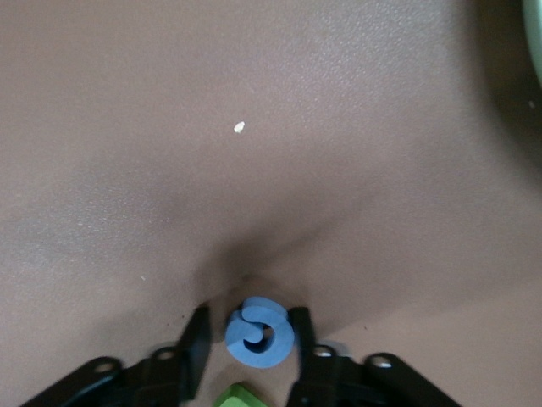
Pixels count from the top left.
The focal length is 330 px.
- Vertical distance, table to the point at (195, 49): 0.0 centimetres
